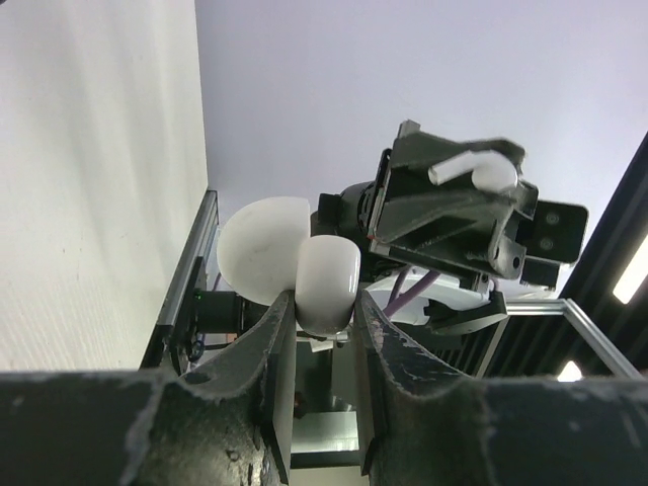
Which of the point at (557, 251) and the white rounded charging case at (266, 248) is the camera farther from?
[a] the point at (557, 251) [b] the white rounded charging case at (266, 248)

[a] the point at (557, 251)

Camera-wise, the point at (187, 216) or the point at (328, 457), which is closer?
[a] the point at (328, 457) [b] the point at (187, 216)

[b] the point at (187, 216)

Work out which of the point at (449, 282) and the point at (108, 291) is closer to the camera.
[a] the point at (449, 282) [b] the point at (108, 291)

[b] the point at (108, 291)

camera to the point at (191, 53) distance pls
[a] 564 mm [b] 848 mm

[a] 564 mm

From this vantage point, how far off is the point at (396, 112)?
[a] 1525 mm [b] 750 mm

[b] 750 mm

